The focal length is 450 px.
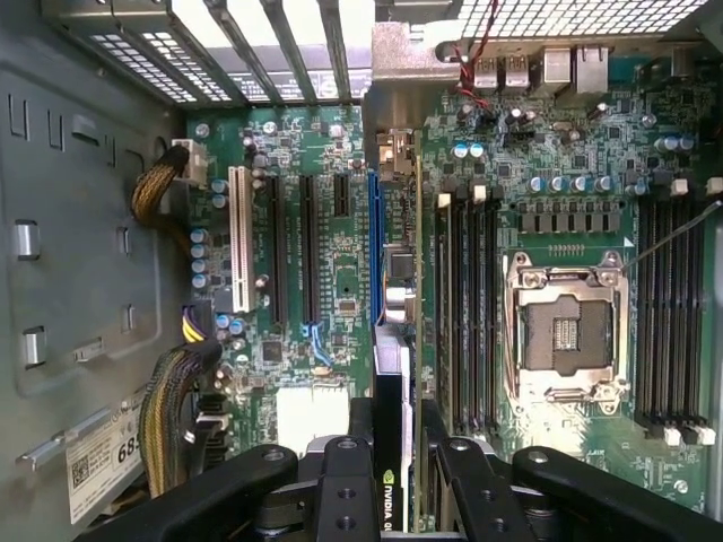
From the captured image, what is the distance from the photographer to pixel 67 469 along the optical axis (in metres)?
0.176

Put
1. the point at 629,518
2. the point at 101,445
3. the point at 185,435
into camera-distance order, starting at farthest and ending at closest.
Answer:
the point at 185,435 → the point at 101,445 → the point at 629,518

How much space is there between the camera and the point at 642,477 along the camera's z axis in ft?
0.916

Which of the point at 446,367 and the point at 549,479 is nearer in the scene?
the point at 549,479

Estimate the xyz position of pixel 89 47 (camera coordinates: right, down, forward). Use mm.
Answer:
(-113, -95, 184)

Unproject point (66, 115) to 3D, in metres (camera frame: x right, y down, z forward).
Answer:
(-0.118, -0.064, 0.176)

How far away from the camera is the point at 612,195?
268 mm

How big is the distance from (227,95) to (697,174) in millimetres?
280

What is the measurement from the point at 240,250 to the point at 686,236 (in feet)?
0.882

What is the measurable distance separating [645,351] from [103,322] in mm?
301

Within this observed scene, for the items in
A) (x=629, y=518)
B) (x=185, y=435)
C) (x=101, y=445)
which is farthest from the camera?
(x=185, y=435)

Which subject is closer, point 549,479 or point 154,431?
point 549,479

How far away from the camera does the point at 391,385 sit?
0.141 metres

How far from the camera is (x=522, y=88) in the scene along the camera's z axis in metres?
0.254

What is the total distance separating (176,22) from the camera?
16.9 centimetres

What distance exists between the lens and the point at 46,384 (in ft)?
0.537

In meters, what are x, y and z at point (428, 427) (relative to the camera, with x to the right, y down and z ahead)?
(0.020, 0.045, 0.133)

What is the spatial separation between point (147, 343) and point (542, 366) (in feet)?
0.752

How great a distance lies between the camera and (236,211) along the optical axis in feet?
0.853

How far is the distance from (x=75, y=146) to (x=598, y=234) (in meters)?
0.277

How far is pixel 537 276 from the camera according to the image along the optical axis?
0.877 feet

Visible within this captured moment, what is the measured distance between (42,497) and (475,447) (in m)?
0.160
